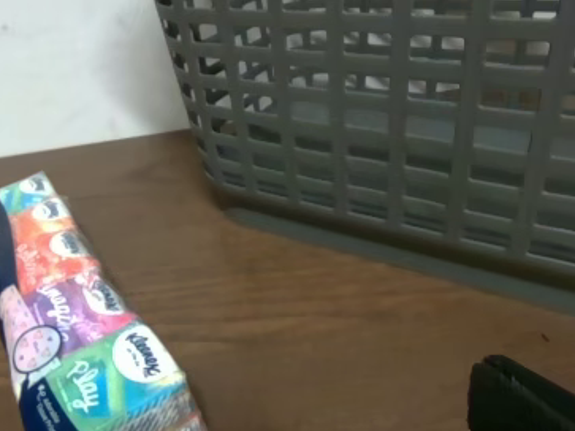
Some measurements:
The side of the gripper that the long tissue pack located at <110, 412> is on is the left.
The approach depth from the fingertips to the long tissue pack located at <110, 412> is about 9.3 centimeters.
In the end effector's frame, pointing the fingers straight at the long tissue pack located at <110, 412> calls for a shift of 5.0 centimeters to the left and 11.6 centimeters down.
